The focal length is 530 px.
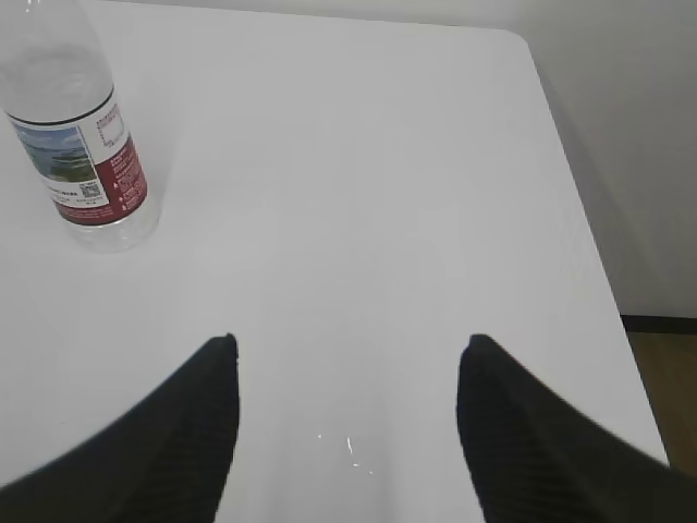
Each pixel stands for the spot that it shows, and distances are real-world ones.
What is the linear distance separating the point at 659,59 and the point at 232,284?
594mm

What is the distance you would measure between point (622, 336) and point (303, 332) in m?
0.230

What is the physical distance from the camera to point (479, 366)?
10.4cm

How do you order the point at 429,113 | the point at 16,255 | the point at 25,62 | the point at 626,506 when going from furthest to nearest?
the point at 429,113, the point at 16,255, the point at 25,62, the point at 626,506

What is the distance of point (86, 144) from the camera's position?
315mm

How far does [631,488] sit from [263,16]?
62.1cm

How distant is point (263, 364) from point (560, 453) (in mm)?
293

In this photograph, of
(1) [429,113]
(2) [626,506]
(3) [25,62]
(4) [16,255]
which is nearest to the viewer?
(2) [626,506]

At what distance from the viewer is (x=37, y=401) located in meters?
0.323

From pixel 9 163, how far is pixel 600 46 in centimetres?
63.9

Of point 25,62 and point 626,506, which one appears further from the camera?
point 25,62

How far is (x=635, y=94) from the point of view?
2.304 feet

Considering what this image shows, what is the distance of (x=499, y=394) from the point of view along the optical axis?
94 millimetres

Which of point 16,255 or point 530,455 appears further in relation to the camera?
point 16,255

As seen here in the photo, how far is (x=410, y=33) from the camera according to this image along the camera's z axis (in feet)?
1.991

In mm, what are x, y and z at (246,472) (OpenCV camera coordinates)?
(-59, 131, 307)

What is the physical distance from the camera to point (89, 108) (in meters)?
0.305

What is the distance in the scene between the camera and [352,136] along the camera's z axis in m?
0.495

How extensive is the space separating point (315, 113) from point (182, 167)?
136mm

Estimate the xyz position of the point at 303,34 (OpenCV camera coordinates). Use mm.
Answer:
(-52, -228, 589)

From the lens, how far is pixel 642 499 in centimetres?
6.4

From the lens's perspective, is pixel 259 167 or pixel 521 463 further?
pixel 259 167

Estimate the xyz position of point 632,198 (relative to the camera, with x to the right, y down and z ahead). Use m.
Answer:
(0.454, -0.070, 0.869)
